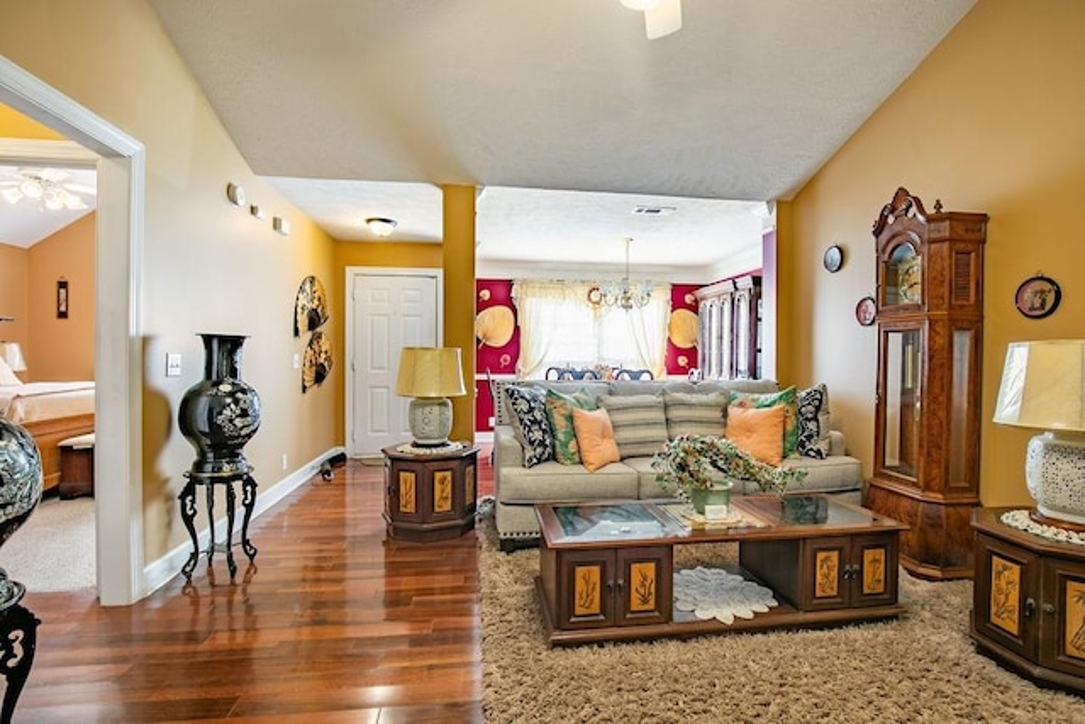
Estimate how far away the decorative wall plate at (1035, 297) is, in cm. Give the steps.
Edge pixels: (1014, 297), (1062, 297)
True size: about 23.0 cm
Size in the image = 1062 - 1014 = 48 px
Focal length: about 550 px
Depth = focal length * true size / size in the image = 550 * 23.0 / 48 = 263.5 cm
